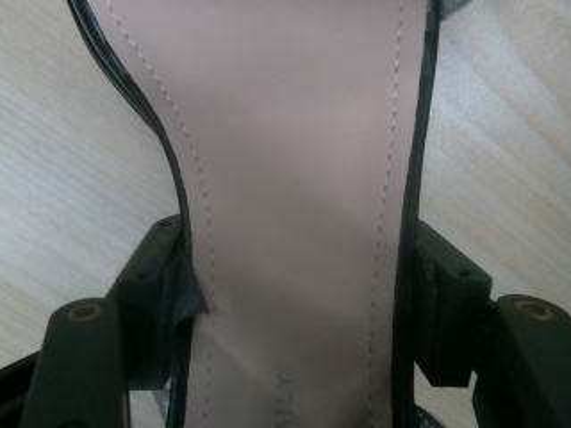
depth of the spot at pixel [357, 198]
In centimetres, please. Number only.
7.4
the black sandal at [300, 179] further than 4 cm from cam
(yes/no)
yes
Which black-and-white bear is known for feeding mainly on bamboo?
The giant panda
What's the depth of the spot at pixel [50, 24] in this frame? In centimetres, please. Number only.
9.8
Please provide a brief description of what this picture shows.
The picture shows a close view of a pinkish-beige, stitched footbed with dark edges, positioned between two black gripper fingers above a pale wood-grain surface.
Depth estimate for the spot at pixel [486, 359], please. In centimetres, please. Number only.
7.2
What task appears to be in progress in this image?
A gripper appears to be grasping or positioning itself around an item of footwear.
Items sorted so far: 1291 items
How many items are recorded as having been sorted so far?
The record states that 1291 items have been sorted so far.
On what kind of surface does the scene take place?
A light surface with a wood-grain pattern
